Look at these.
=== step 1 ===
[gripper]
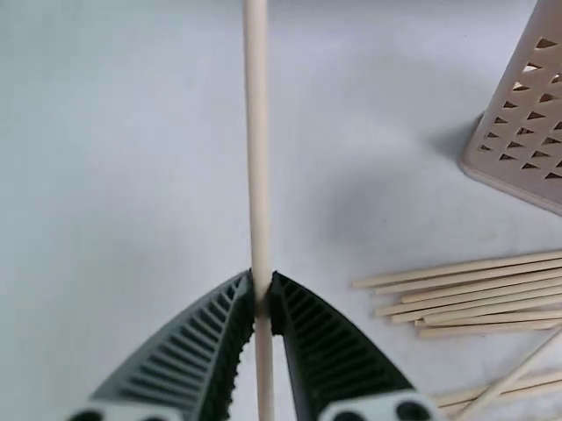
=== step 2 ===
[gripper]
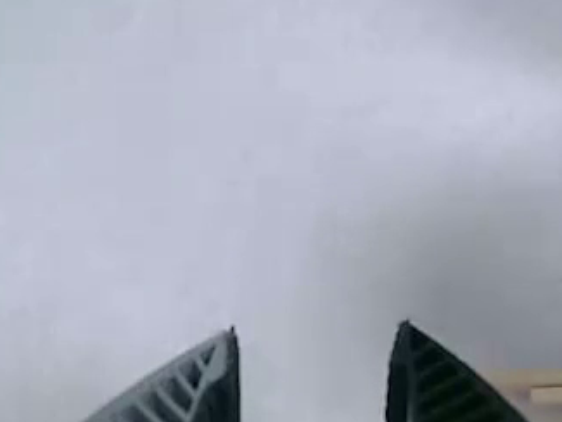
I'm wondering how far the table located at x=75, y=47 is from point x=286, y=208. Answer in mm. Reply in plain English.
A straight line from point x=286, y=208 to the table located at x=75, y=47 would be 146 millimetres long.
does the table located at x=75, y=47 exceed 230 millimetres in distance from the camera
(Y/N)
Y
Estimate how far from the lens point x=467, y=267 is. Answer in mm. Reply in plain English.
The distance from the camera to point x=467, y=267 is 241 millimetres.
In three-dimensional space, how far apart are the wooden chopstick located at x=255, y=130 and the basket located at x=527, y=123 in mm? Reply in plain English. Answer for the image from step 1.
The straight-line distance between the wooden chopstick located at x=255, y=130 and the basket located at x=527, y=123 is 200 millimetres.
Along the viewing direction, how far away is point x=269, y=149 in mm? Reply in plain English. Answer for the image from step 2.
The picture puts point x=269, y=149 at a depth of 290 millimetres.
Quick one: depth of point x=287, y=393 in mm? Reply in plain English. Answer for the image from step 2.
The camera depth at point x=287, y=393 is 226 millimetres.
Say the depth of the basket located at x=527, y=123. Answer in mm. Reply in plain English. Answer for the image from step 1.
In camera coordinates, the basket located at x=527, y=123 has a depth of 238 millimetres.
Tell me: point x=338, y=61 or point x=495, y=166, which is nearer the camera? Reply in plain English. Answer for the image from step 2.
Comparing how far point x=338, y=61 and point x=495, y=166 are from the camera, the nearer is point x=495, y=166.
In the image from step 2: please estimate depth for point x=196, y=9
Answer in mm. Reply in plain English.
The camera depth at point x=196, y=9 is 355 millimetres.
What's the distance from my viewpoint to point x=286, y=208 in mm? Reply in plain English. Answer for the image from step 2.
As far as I can tell, point x=286, y=208 is 270 millimetres from the camera.
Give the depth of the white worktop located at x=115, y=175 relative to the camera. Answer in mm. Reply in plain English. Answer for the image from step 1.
Looking through the camera, the white worktop located at x=115, y=175 is about 360 millimetres away.
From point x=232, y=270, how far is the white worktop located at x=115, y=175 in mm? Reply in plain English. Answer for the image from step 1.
Between point x=232, y=270 and the white worktop located at x=115, y=175, the distance is 148 millimetres.
